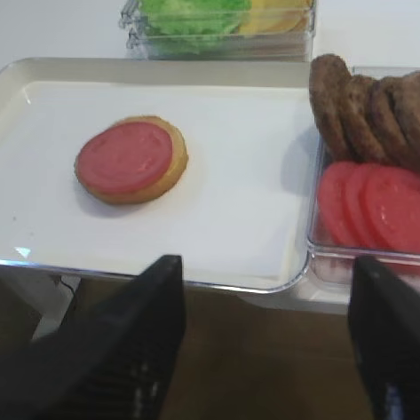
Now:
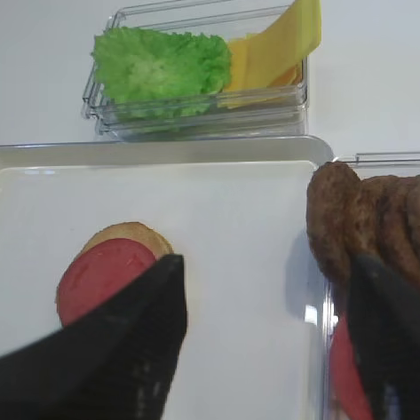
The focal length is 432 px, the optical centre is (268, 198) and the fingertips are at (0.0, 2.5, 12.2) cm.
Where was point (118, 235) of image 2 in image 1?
[136, 120]
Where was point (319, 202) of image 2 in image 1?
[321, 67]
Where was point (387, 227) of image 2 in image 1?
[375, 100]
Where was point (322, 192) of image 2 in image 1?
[324, 62]
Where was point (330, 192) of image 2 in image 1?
[330, 65]
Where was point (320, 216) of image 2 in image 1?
[321, 77]
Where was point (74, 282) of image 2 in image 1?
[93, 149]
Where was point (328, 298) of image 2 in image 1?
[319, 156]
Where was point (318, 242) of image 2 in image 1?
[317, 96]
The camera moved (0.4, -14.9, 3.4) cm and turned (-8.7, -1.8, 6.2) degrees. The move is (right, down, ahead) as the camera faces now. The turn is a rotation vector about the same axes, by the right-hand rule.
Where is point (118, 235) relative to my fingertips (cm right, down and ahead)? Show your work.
In image 1: (136, 120)
Lens distortion: small
Without the rotation = (136, 120) rotated by (8.7, 1.8, -6.2) degrees = (135, 66)
Shift in y = 66 - 235 = -169 px
Pixels from centre = 66 - 198 = -132 px
Depth = (focal length · move down - pixels from centre · move ahead) / shift = (432 · (-14.9) - (-132) · 3.4) / (-169) = (-6436.8 - (-448.8)) / (-169) = -5988 / (-169) = 35.4 cm
Right of the camera = (x - centre x) · depth / focal length = (118 - 268) · 35.4 / 432 = -12.3 cm
Down from the camera = (y - centre y) · depth / focal length = (235 - 198) · 35.4 / 432 = 3.0 cm
From the fingertips = (right, down, depth) - fingertips = (-12.3, 3.0, 35.4) - (0.0, 2.5, 12.2) = (-12.3, 0.5, 23.2) cm
Would the fingertips close on that exact spot? no
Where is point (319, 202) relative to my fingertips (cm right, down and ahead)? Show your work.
In image 1: (321, 67)
Lens distortion: small
Without the rotation = (321, 67) rotated by (8.7, 1.8, -6.2) degrees = (319, -15)
Shift in y = -15 - 202 = -217 px
Pixels from centre = -15 - 198 = -213 px
Depth = (focal length · move down - pixels from centre · move ahead) / shift = (432 · (-14.9) - (-213) · 3.4) / (-217) = (-6436.8 - (-724.2)) / (-217) = -5712.6 / (-217) = 26.3 cm
Right of the camera = (x - centre x) · depth / focal length = (319 - 268) · 26.3 / 432 = 3.1 cm
Down from the camera = (y - centre y) · depth / focal length = (202 - 198) · 26.3 / 432 = 0.2 cm
From the fingertips = (right, down, depth) - fingertips = (3.1, 0.2, 26.3) - (0.0, 2.5, 12.2) = (3.1, -2.3, 14.1) cm
Would the fingertips close on that exact spot? no
